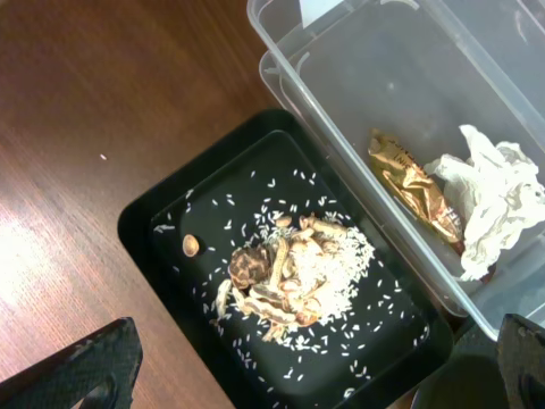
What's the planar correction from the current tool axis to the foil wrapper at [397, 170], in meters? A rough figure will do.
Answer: 0.07 meters right, 0.05 meters down
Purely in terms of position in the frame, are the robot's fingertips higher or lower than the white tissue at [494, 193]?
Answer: lower
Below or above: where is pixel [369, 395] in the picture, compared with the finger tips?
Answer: below
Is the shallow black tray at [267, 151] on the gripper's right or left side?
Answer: left
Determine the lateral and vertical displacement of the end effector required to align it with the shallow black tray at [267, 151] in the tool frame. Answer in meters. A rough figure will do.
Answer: 0.05 meters left, 0.04 meters down
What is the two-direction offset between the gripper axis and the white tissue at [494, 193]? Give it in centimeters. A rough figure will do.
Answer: 15 centimeters right, 6 centimeters down
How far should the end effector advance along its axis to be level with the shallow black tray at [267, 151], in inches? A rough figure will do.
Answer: 11 inches
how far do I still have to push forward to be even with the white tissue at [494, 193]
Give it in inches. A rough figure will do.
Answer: 8 inches
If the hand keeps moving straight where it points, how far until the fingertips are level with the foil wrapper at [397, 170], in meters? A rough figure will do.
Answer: 0.24 meters
